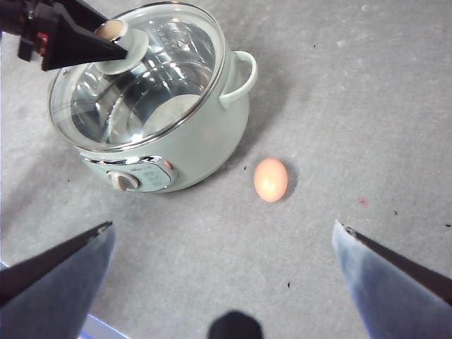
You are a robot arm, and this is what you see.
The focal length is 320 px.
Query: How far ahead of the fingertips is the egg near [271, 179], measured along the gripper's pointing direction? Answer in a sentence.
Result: In the pointing direction, the distance still to close between the jaws and the egg near [271, 179] is 10 in.
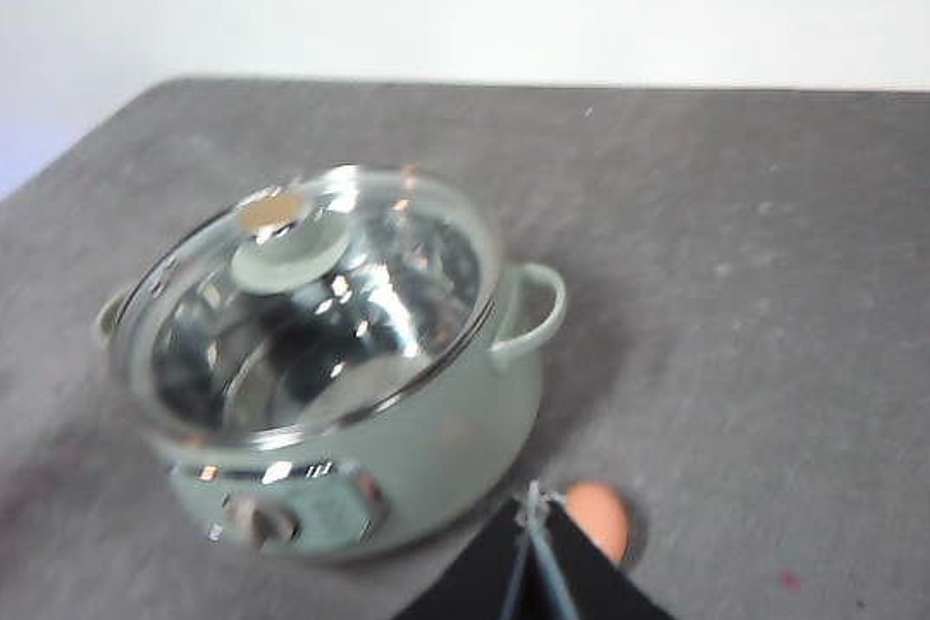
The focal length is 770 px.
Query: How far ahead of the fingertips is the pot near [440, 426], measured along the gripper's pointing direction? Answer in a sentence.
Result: In the pointing direction, the distance still to close between the jaws and the pot near [440, 426] is 10 in.
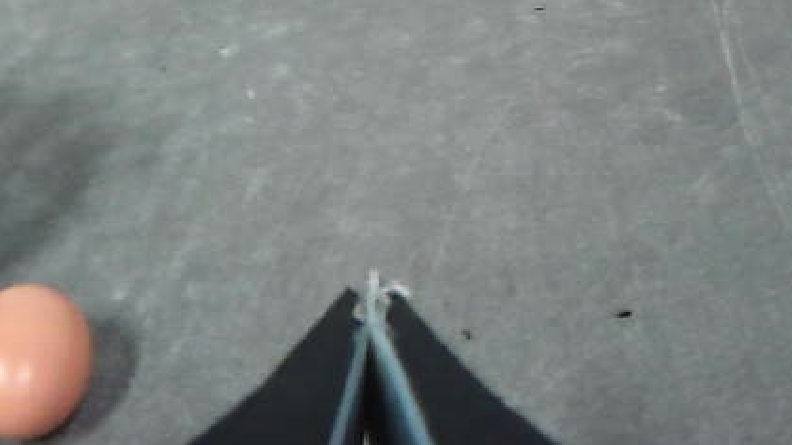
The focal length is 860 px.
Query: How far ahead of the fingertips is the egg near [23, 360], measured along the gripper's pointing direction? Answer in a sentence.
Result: In the pointing direction, the distance still to close between the jaws and the egg near [23, 360] is 4 in.
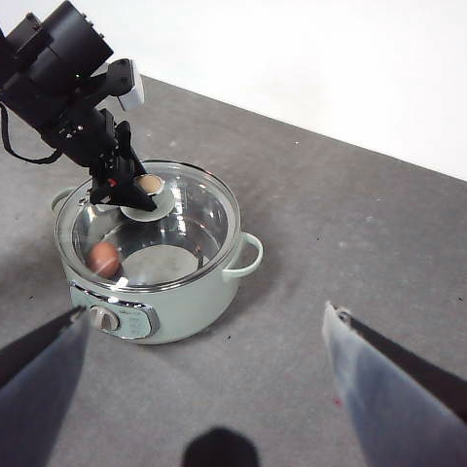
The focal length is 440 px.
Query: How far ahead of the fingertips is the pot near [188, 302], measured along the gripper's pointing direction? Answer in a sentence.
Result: In the pointing direction, the distance still to close between the jaws and the pot near [188, 302] is 13 in.
